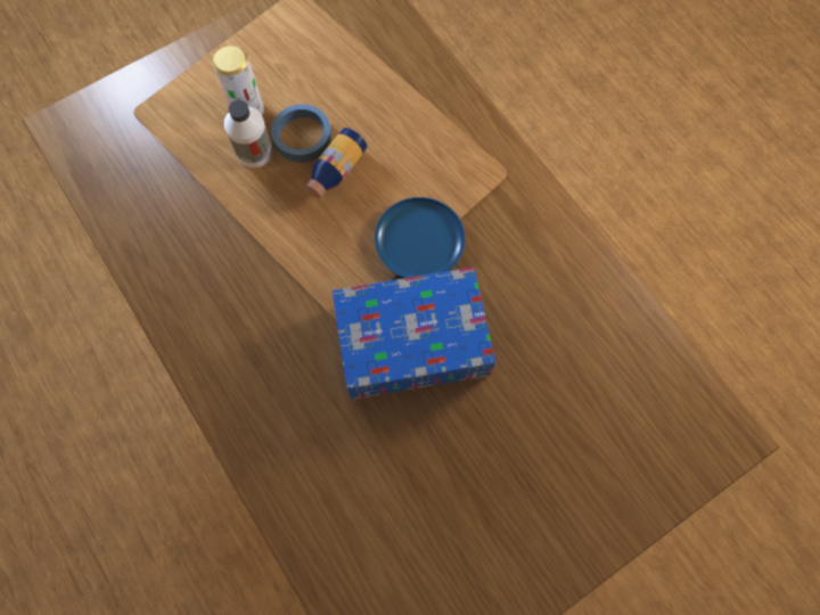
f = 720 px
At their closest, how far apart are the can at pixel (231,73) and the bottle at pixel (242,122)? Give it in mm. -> 23
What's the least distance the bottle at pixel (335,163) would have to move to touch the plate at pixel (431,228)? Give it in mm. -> 85
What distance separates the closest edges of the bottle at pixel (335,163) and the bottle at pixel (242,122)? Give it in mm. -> 80
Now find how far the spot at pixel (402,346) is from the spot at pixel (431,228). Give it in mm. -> 229
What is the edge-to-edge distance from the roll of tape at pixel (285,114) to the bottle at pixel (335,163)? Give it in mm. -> 11
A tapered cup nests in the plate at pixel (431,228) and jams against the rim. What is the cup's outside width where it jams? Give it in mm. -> 137
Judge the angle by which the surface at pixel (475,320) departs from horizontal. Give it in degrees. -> 0
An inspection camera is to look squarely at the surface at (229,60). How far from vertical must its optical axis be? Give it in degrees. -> 0
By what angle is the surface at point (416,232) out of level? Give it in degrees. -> 0
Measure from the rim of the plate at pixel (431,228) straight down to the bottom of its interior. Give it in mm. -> 11
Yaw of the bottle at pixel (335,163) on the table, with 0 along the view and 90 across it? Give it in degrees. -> 33
